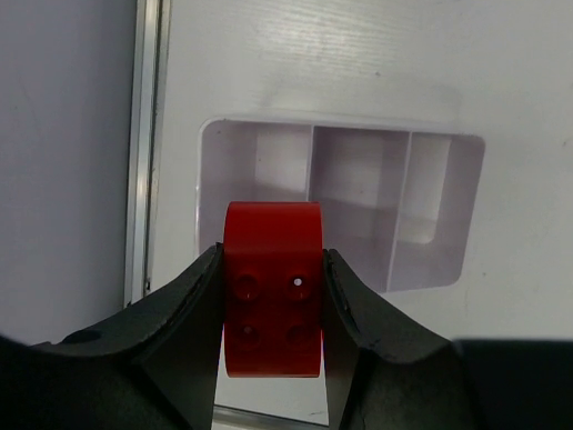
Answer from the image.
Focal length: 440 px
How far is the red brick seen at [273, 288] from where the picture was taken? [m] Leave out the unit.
0.140
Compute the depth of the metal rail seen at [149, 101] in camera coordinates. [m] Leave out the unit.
0.333
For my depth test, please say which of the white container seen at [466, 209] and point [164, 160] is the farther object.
point [164, 160]
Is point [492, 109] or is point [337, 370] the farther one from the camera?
point [492, 109]
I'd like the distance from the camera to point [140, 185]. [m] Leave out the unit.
0.355
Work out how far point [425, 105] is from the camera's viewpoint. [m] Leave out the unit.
0.302
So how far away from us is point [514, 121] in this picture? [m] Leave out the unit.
0.299
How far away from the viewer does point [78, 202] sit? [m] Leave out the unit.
0.311
